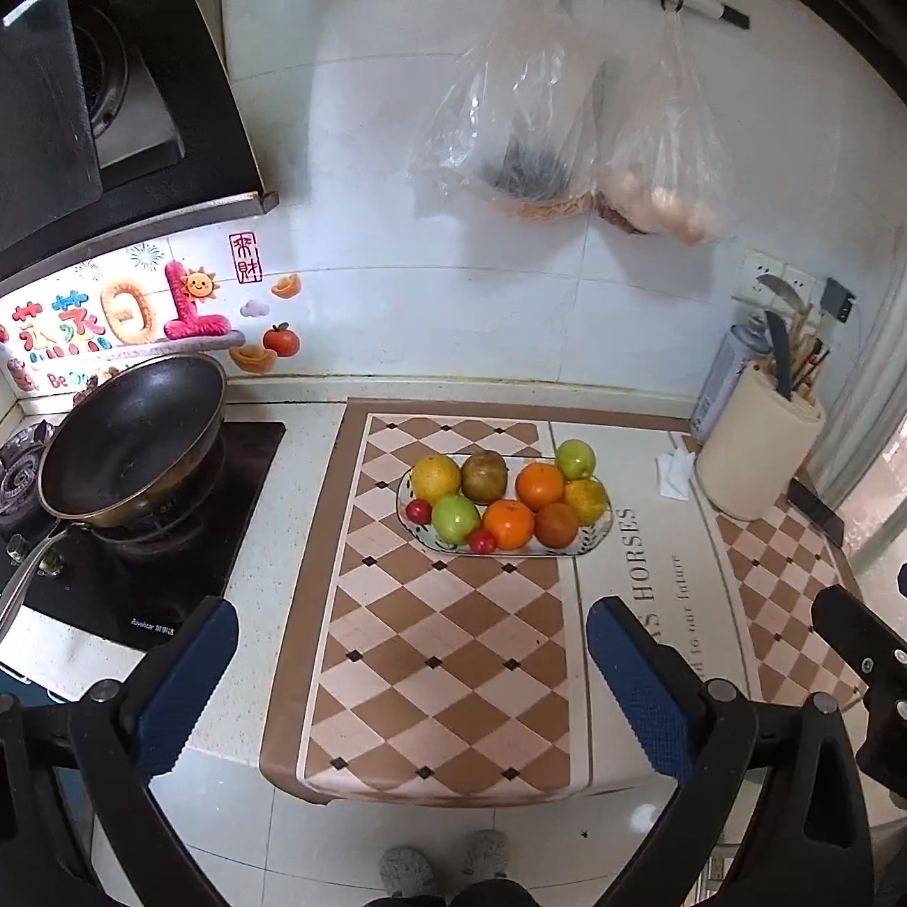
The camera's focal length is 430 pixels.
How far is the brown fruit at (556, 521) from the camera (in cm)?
49.5
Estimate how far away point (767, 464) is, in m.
0.432
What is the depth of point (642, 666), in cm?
7.9
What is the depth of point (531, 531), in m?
0.472
